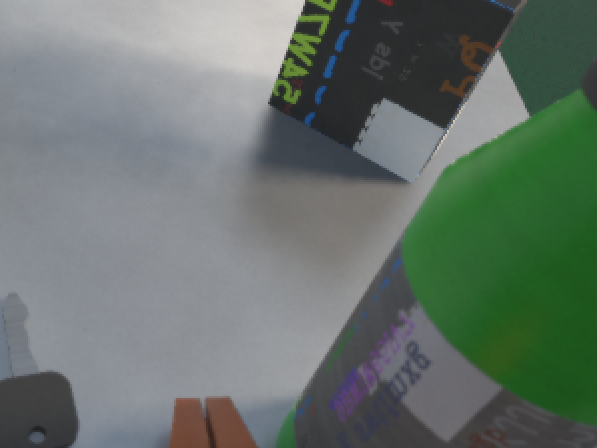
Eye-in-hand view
measured depth of the key located at [29, 399] (inches) ... 6
the bottle located at [561, 289] depth value (inches) ... 4
front-most of the box located at [391, 45], point [349, 341] ... point [349, 341]
